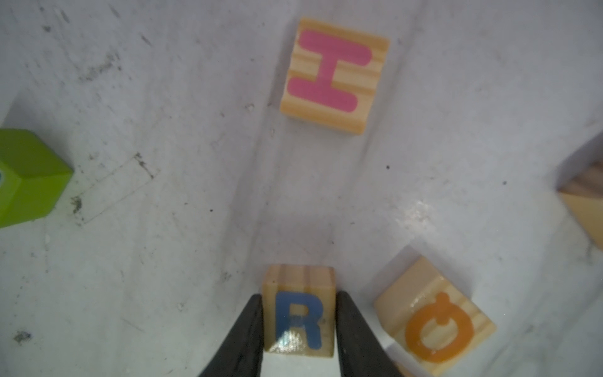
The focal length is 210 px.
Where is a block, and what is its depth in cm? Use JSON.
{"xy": [338, 57], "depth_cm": 7.0}
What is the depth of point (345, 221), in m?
0.091
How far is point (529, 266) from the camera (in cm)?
8.6
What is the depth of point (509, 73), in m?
0.077
